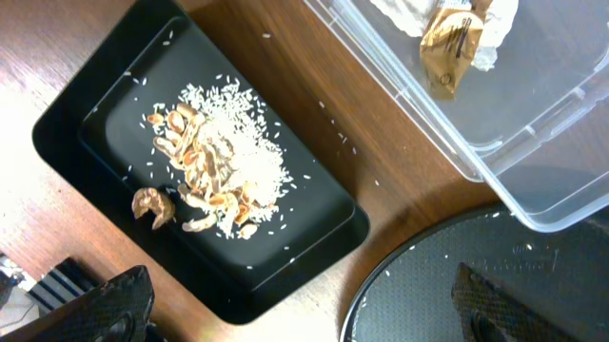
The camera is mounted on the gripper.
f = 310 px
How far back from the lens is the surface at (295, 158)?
Roughly 30 cm.
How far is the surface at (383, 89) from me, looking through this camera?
Roughly 28 cm.
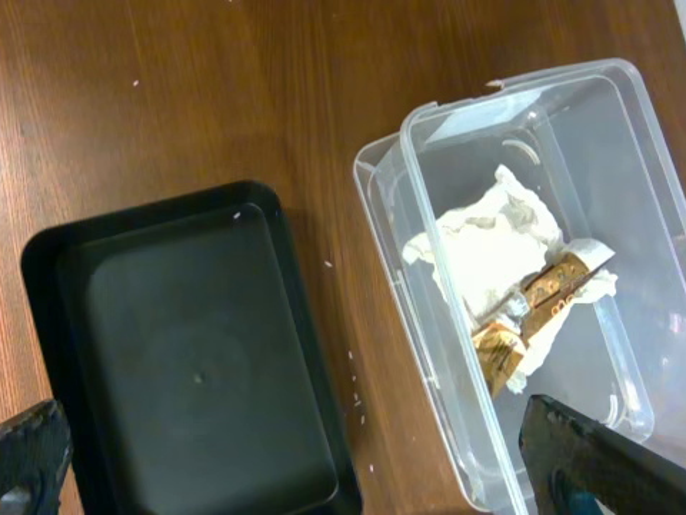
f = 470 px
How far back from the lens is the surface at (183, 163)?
Roughly 37 cm.
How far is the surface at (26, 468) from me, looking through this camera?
Roughly 8 cm.
